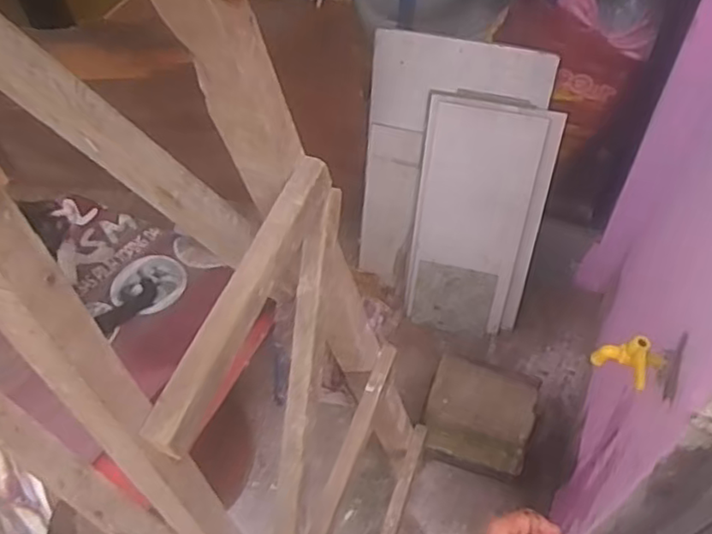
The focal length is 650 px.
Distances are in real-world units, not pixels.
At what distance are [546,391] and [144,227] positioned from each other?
106.6cm

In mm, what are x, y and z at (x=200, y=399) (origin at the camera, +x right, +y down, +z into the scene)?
(-137, 116, 570)

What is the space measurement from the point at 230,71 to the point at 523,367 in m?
1.32

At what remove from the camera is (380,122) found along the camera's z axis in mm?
1605

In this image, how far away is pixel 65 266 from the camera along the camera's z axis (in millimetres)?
1046

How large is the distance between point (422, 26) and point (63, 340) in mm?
1803

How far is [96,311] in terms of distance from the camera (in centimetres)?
110.1

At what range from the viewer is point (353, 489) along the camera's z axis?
1520 mm

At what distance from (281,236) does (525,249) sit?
1.07 m

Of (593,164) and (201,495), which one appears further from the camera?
(593,164)

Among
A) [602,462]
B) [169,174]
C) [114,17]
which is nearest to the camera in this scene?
[169,174]

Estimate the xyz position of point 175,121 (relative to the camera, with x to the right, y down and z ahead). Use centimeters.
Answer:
(-44.6, -36.1, 160.5)

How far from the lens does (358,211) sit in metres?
1.77

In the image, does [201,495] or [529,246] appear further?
[529,246]

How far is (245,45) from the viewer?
59.8cm

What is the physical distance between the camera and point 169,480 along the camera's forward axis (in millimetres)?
591

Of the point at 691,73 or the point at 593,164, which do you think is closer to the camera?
the point at 691,73

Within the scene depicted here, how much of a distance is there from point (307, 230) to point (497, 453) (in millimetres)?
899

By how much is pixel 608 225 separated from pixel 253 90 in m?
1.21

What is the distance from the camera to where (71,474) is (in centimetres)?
66.3

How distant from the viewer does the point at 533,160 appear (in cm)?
149.0

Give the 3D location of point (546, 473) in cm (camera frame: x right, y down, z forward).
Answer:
(46.1, 50.0, 156.9)

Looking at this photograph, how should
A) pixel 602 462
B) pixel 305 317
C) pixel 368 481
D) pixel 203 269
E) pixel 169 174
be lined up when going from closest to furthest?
pixel 305 317 < pixel 169 174 < pixel 602 462 < pixel 203 269 < pixel 368 481
